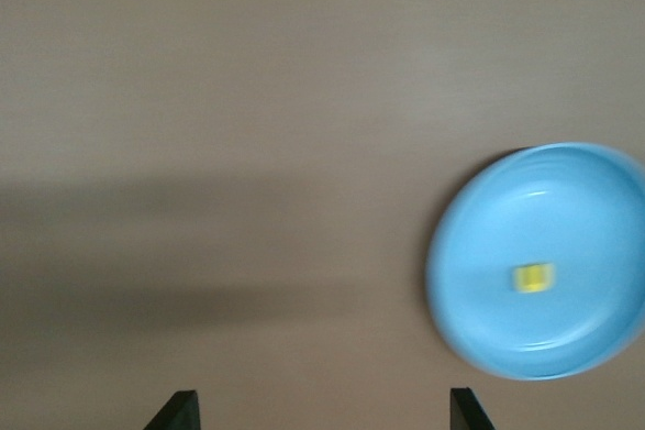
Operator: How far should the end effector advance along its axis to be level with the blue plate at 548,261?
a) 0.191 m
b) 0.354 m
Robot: a) 0.191 m
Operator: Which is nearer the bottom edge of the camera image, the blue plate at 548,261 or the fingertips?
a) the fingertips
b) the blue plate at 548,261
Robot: a) the fingertips
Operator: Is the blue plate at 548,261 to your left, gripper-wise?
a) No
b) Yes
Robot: a) No
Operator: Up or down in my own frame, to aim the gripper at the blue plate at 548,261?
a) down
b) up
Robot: b) up
